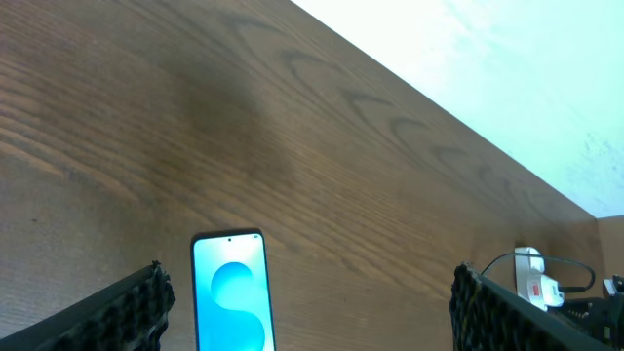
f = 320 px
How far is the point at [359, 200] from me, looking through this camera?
It's roughly 44.1 cm from the lens.
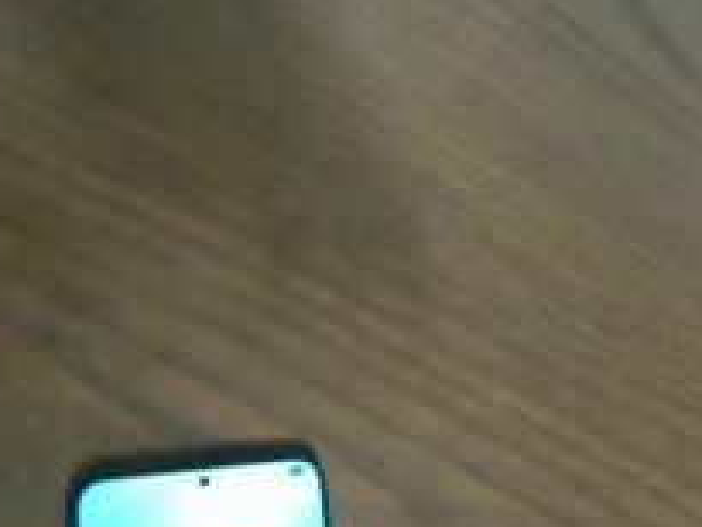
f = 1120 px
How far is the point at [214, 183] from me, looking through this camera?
It's roughly 36.7 cm from the lens.
